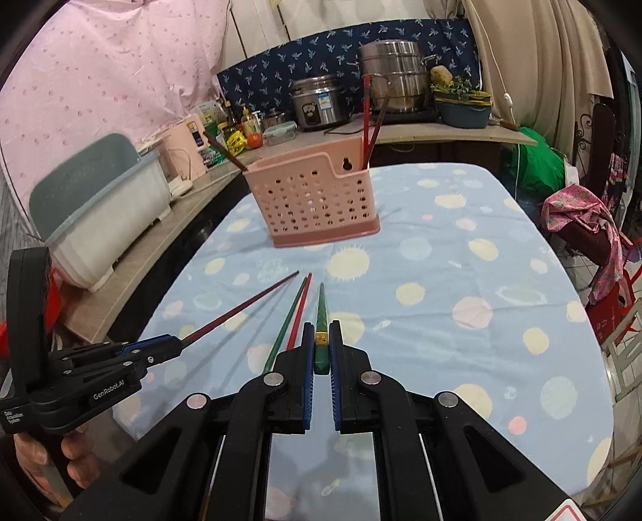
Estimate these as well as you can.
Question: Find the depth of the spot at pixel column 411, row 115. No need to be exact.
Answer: 798 millimeters

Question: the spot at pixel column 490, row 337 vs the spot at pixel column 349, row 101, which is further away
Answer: the spot at pixel column 349, row 101

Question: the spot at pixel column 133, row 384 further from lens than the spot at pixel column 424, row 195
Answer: no

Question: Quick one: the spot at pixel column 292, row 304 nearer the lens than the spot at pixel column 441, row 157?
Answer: yes

